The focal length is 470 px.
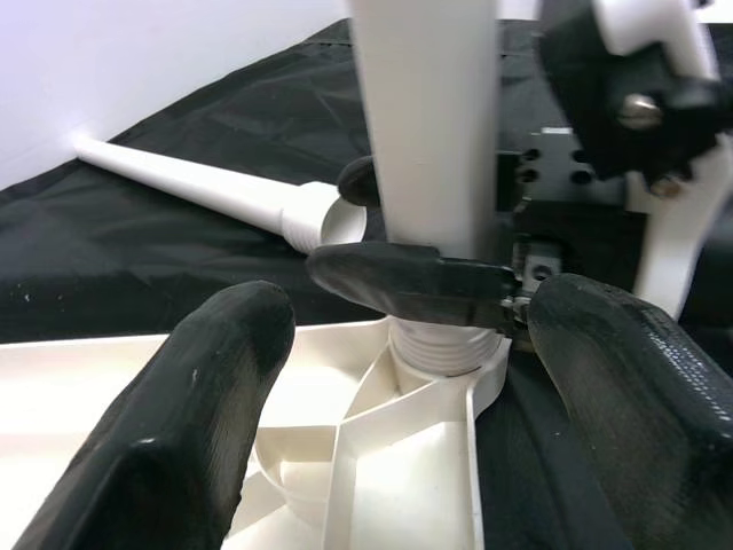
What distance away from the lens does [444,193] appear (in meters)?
0.140

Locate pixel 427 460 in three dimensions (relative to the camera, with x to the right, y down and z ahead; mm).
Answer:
(22, 74, 177)

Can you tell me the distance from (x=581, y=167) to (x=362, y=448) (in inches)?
5.07

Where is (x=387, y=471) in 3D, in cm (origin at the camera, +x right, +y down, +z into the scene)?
(0.7, 7.8, 17.6)

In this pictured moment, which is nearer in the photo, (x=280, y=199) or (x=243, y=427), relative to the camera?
(x=243, y=427)

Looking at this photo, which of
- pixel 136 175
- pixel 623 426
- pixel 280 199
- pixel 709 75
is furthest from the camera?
pixel 136 175

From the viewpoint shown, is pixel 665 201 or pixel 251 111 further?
pixel 251 111

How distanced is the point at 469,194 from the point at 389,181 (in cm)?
2.5

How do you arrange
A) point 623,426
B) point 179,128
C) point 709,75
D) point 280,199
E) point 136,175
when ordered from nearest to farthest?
point 623,426 → point 709,75 → point 280,199 → point 136,175 → point 179,128

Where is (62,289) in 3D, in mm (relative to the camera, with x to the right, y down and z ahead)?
(-205, 12, 302)

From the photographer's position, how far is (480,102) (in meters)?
0.128

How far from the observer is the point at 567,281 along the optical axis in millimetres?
90

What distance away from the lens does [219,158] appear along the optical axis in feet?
1.386

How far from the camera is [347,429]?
175mm

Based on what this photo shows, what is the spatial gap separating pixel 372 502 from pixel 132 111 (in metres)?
0.476

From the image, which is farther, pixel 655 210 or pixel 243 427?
pixel 655 210

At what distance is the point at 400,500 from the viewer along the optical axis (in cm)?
16.8

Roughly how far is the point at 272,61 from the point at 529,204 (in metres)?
0.538

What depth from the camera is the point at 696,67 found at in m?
0.090

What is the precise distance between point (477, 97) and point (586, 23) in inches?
1.44

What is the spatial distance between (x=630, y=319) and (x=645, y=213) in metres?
0.064

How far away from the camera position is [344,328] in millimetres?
204

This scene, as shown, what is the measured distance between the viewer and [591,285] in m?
0.083
